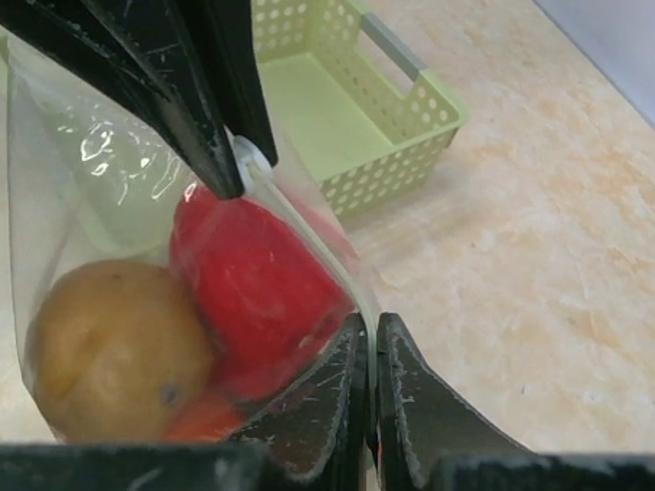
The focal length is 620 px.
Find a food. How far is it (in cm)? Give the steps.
Position in the image: (119, 343)
Edges: (29, 354), (210, 346)
Size in the image = √((210 - 29)² + (354 - 346)²) = 181 px
True size ≈ 6.5 cm
Depth = focal length × true size / size in the image = 620 × 6.5 / 181 = 22.3 cm
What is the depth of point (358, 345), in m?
0.120
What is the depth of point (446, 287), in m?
0.494
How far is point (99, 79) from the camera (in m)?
0.160
